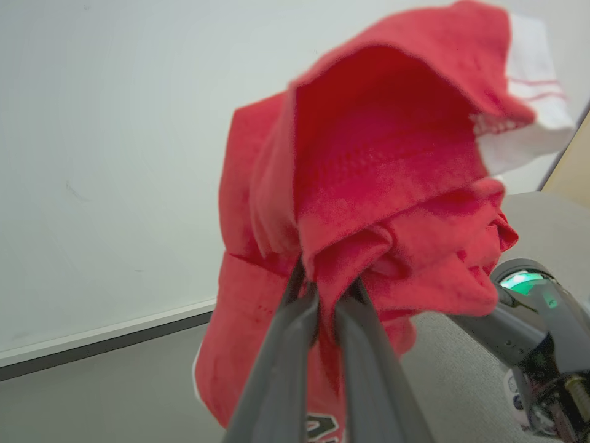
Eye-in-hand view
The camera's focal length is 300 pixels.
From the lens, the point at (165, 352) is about 664 mm away.
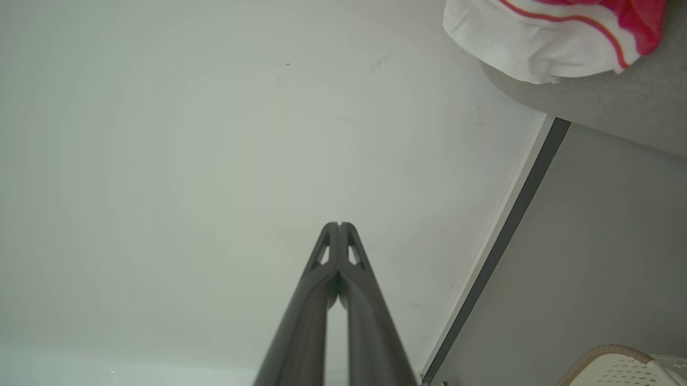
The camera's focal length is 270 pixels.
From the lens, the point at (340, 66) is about 468 mm away.
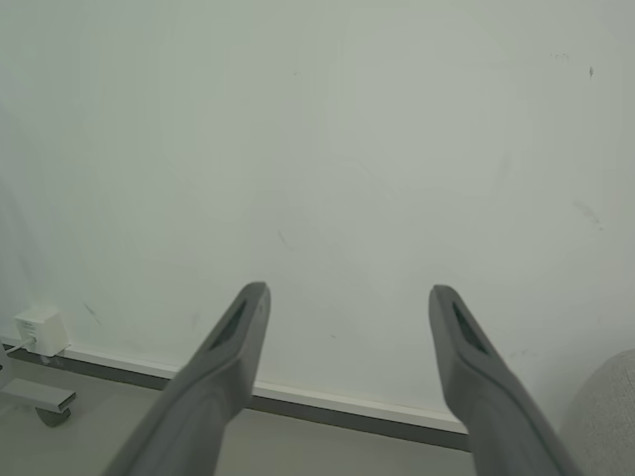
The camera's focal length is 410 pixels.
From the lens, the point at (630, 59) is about 418 mm away.
